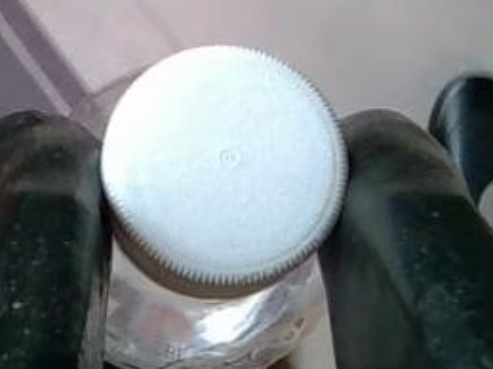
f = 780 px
Input: Could you tell me the width of the white cap seen at column 223, row 147? No need to be exact. Spell it out.
Output: three centimetres
